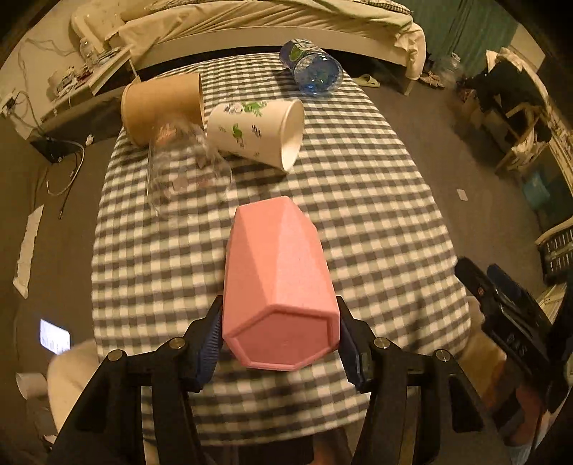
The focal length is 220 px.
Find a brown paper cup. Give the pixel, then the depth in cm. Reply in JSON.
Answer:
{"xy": [161, 107], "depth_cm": 17.0}

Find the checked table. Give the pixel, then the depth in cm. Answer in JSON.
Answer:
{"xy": [376, 200], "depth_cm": 20.7}

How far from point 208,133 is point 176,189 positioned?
0.065 meters

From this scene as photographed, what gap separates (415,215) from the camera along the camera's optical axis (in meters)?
0.204

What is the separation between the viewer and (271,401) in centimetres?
14.3

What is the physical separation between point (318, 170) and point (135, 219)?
0.640ft

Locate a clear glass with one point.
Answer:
[186, 172]

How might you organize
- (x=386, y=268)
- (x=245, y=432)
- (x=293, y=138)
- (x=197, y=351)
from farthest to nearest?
(x=293, y=138), (x=386, y=268), (x=245, y=432), (x=197, y=351)

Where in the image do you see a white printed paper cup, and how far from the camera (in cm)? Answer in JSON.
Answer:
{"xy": [258, 132], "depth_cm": 16.5}

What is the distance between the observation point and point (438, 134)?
1.013m

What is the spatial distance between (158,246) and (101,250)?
75mm

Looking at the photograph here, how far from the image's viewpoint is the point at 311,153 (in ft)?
0.733

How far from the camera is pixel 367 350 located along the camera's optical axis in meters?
0.072

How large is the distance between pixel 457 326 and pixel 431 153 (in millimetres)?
1187

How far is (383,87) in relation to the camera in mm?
1140

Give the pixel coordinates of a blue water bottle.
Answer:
[312, 68]

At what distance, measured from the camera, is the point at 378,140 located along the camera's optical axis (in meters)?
0.238

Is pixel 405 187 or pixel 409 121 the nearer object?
pixel 405 187

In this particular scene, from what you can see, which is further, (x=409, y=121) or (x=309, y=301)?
(x=409, y=121)

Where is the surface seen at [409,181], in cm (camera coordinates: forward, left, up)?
(21.8, -15.4, 7.5)

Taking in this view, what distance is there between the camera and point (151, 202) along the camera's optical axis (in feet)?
0.643

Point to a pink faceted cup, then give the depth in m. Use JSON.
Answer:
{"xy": [278, 283], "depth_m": 0.089}

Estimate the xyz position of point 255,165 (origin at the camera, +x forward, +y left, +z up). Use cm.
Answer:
(21.5, 2.3, 8.1)
